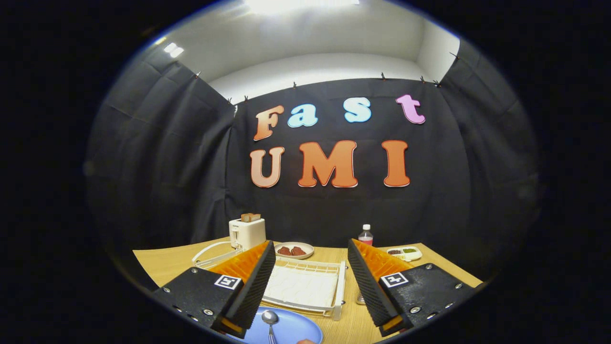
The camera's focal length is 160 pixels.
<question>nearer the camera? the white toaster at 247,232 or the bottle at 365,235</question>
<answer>The bottle</answer>
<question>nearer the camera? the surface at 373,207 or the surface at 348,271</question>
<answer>The surface at 348,271</answer>
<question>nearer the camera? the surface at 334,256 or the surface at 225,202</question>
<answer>The surface at 334,256</answer>
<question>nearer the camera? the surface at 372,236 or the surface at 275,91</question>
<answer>The surface at 372,236</answer>
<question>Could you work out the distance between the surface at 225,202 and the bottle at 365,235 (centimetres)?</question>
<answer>Approx. 102.3 cm</answer>
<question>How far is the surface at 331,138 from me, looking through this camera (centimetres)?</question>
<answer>Approx. 89.9 cm</answer>
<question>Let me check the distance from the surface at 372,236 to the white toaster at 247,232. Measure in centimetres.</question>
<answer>Approx. 52.5 cm</answer>
